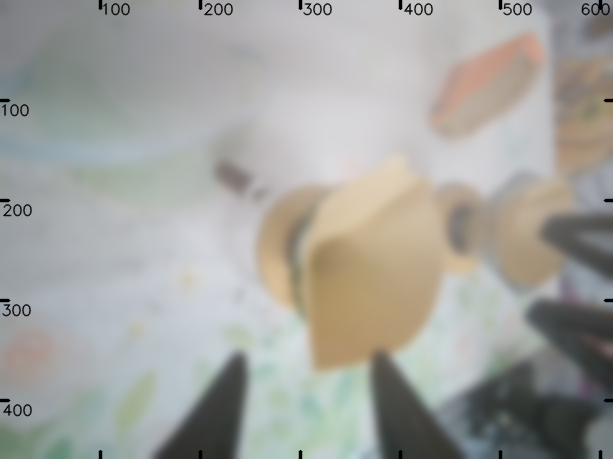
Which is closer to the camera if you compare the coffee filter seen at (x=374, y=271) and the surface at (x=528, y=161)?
The coffee filter seen at (x=374, y=271).
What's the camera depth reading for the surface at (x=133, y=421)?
27.0 cm.
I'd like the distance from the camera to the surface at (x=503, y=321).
52.0 cm.
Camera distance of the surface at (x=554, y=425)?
41.8 cm.
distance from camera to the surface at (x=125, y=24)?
25.4 cm.
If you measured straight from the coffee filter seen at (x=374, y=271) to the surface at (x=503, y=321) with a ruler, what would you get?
51.5 cm.
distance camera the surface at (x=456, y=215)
29.7 cm.
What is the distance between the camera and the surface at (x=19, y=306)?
23.2 cm.
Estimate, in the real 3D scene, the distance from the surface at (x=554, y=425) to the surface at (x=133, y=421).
60.2 cm.
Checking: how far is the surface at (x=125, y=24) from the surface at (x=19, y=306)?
26.6 cm.
